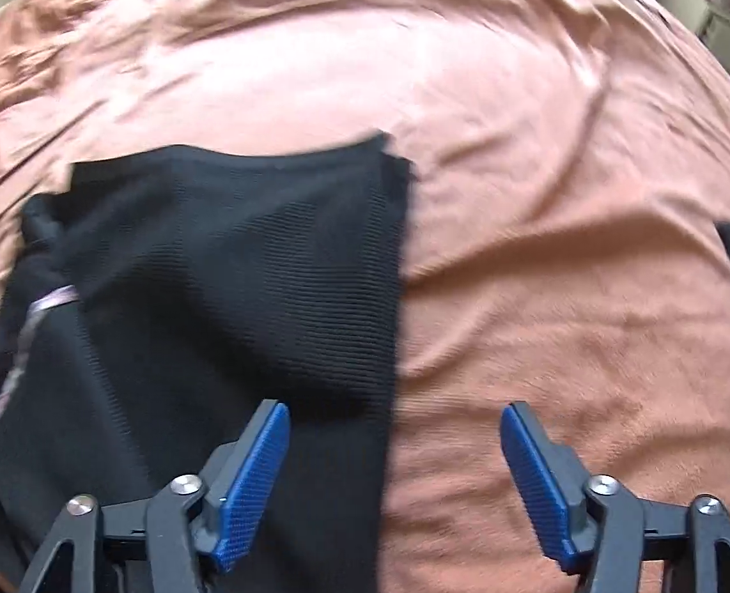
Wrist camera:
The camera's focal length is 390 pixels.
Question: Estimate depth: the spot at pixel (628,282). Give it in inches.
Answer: That's 9.9 in.

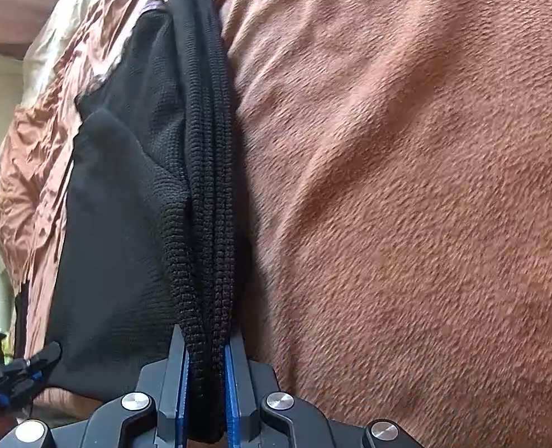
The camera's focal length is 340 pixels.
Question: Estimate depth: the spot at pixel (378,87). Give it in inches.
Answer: That's 4.5 in.

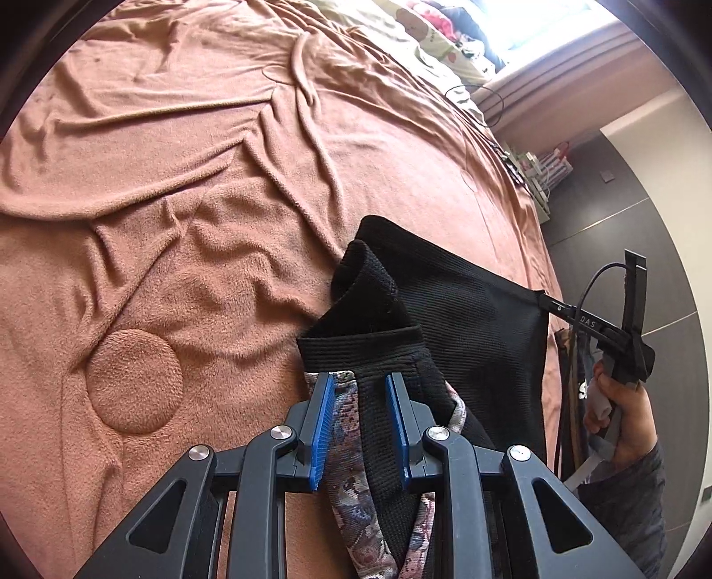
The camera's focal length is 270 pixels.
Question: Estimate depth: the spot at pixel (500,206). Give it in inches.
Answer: That's 19.3 in.

